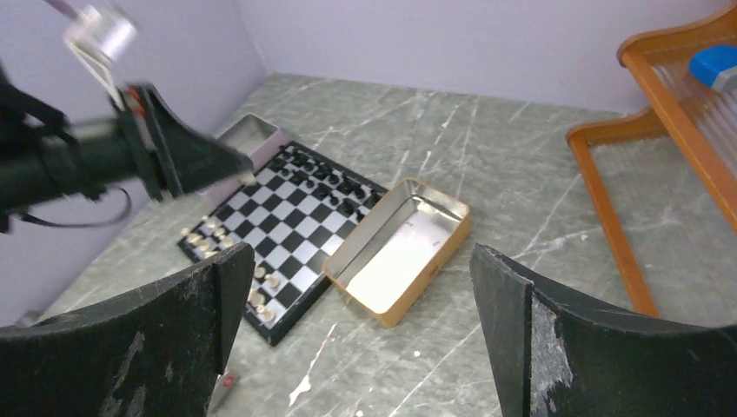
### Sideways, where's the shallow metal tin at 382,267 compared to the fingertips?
0.6 inches right.

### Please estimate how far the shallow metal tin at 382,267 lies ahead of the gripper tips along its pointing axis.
7.8 inches.

